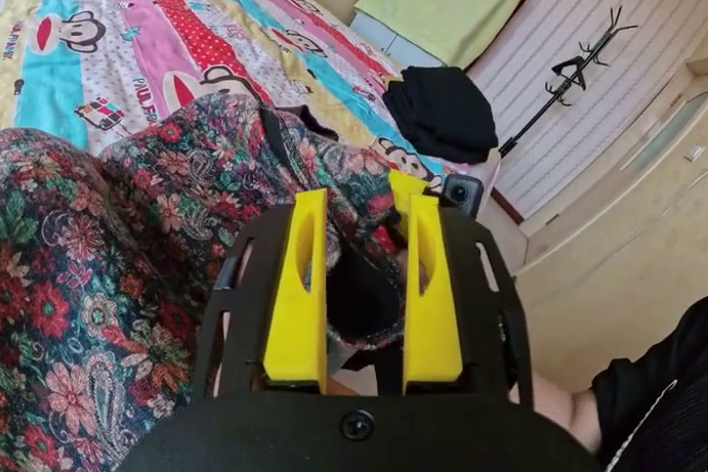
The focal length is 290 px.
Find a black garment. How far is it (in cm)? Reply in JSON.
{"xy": [444, 115], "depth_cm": 77.5}
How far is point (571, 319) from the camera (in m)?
1.015
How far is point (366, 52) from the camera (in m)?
1.155
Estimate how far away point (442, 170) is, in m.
0.739
